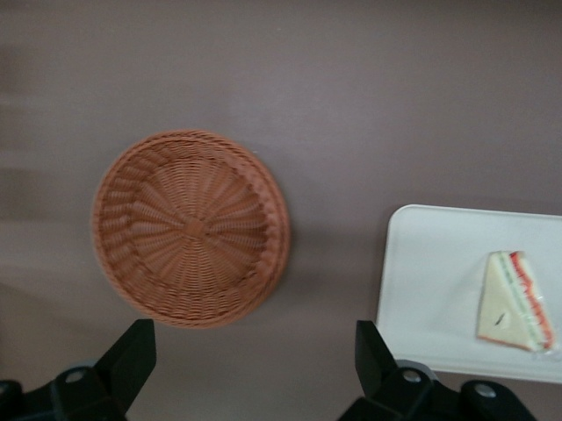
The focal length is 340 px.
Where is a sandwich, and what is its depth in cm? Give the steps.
Position in the image: (517, 301)
Edge pixels: (479, 302), (541, 302)
Size in pixels = 541 − 479 = 62 px
Physical size ≈ 9.1 cm
Depth = focal length × physical size ÷ size in pixels = 340 × 9.1 ÷ 62 = 49.9 cm
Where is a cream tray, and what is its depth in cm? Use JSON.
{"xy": [430, 264], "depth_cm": 52.9}
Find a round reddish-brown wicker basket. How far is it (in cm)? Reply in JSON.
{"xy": [189, 228], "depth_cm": 53.1}
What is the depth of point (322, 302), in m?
0.550
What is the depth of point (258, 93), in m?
0.511
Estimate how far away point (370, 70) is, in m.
0.497
